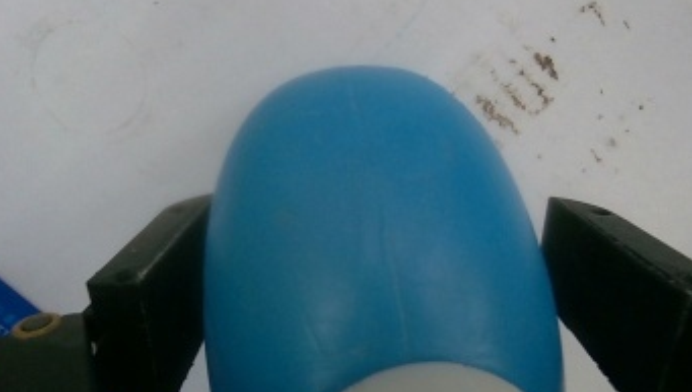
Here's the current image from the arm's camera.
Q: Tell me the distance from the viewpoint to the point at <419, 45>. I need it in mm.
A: 210 millimetres
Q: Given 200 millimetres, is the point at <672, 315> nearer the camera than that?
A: Yes
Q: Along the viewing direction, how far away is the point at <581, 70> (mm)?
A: 220 millimetres
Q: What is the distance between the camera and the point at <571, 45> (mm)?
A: 217 millimetres
